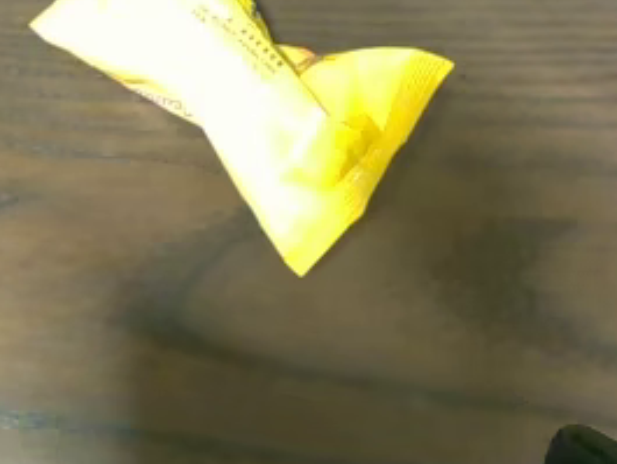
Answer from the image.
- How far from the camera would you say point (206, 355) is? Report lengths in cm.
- approx. 20.3 cm
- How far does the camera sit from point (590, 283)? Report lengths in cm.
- approx. 22.9 cm
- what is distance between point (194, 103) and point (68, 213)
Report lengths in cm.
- approx. 4.9 cm
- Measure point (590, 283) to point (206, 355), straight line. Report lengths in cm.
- approx. 10.9 cm
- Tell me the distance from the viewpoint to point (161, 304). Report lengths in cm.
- approx. 20.6 cm
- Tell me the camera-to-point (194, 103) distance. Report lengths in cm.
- approx. 20.3 cm
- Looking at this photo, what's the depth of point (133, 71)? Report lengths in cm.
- approx. 21.4 cm
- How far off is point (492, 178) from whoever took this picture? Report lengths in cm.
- approx. 23.6 cm
